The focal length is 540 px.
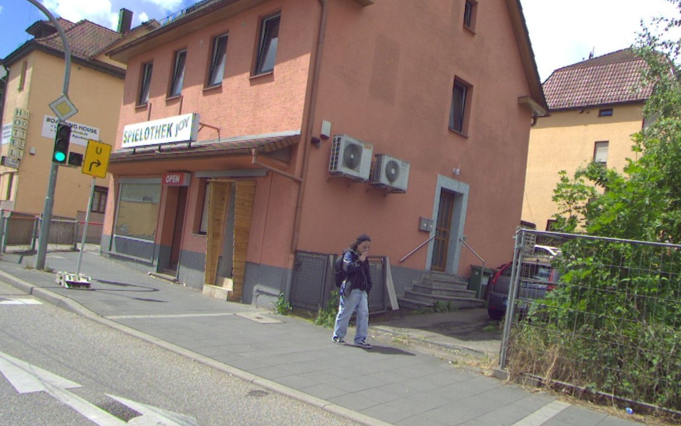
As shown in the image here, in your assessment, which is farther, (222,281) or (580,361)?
(222,281)

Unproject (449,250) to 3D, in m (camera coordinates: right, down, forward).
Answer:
(2.98, 0.98, 14.48)

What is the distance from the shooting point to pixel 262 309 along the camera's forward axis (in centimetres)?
1092

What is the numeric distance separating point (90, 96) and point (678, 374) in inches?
1142

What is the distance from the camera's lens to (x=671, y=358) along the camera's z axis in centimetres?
580

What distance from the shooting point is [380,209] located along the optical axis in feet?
40.5

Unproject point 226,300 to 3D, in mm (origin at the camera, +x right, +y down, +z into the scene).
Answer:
(-2380, 1780, 11446)

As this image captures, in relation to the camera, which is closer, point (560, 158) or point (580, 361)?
point (580, 361)

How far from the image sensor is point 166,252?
14819 mm

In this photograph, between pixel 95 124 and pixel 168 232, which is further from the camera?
pixel 95 124

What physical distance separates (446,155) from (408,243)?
8.47 feet

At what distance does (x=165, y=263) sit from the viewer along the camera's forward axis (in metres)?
14.8

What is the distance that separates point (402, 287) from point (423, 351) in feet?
15.4

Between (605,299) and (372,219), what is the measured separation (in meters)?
6.20

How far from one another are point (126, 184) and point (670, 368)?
51.5ft

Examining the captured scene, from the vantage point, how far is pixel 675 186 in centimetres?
799

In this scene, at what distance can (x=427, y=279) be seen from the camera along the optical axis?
1337cm

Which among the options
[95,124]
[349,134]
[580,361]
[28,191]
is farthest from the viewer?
[95,124]

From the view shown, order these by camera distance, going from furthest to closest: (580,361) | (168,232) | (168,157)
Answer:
(168,232)
(168,157)
(580,361)

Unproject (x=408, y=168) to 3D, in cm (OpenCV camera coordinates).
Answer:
(154, -94, 1204)

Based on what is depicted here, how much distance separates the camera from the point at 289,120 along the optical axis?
1116 cm

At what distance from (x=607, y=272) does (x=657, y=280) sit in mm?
597

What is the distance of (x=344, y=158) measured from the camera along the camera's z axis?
35.9 ft
